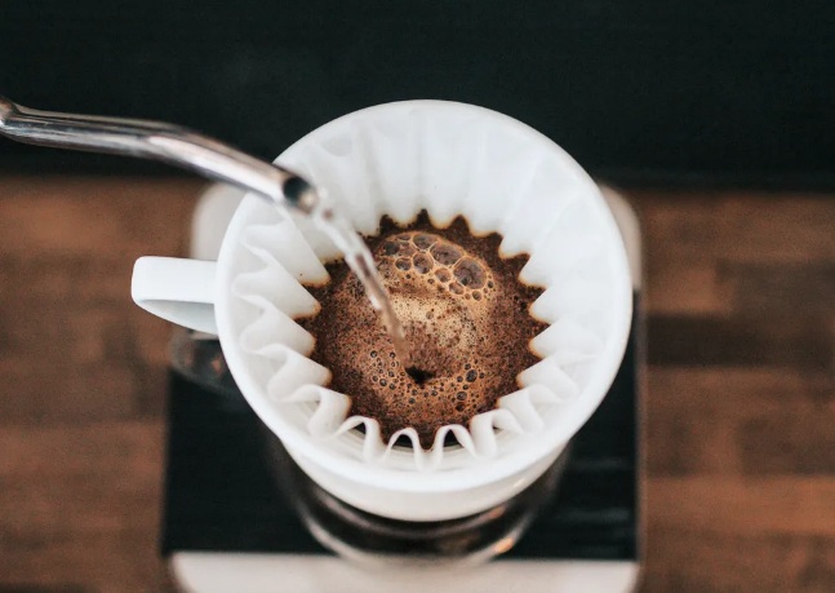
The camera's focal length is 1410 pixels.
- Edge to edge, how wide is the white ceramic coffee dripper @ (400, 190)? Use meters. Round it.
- Approx. 0.11 m
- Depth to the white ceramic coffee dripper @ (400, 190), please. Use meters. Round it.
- Approx. 0.42 m
